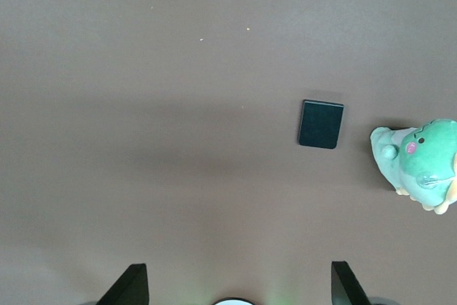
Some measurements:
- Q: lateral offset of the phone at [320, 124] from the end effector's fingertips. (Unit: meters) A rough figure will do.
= right by 0.13
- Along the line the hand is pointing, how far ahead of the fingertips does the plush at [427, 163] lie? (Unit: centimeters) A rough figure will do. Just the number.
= 26
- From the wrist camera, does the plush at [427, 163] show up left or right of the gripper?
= right
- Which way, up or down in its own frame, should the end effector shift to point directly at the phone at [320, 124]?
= up
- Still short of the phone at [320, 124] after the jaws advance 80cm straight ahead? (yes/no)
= No.
